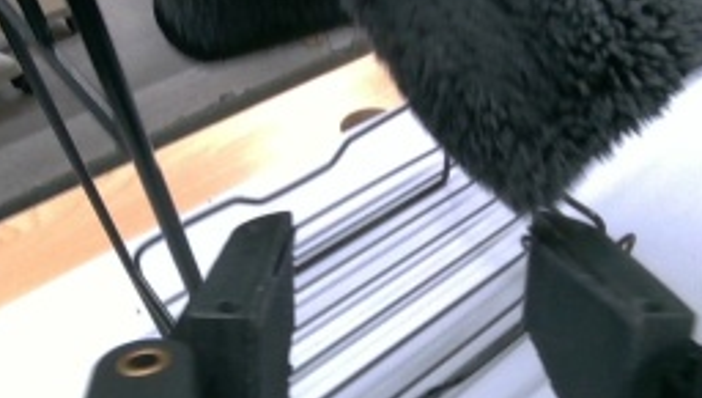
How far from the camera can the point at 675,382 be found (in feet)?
0.23

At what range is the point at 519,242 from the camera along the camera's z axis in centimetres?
34.7

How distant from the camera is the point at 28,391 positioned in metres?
0.29

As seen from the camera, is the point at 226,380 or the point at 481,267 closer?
the point at 226,380

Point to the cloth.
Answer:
(536, 20)

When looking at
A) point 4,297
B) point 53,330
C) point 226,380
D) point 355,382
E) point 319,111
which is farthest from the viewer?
point 319,111

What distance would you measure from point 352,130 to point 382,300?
153 mm

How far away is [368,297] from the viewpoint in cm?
32.2

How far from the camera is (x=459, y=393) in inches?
10.96

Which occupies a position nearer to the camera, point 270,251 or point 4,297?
point 270,251

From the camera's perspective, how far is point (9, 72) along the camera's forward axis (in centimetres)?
154.9

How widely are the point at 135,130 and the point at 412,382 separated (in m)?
0.21

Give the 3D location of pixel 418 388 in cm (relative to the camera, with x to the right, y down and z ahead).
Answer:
(3.2, 9.1, 28.1)

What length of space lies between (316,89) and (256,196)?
15.0 centimetres

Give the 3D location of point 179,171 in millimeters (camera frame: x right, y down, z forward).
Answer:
(-123, -19, 428)

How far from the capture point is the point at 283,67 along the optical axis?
5.473ft

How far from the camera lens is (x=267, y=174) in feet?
1.31

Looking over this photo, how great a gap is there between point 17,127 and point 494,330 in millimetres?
1533
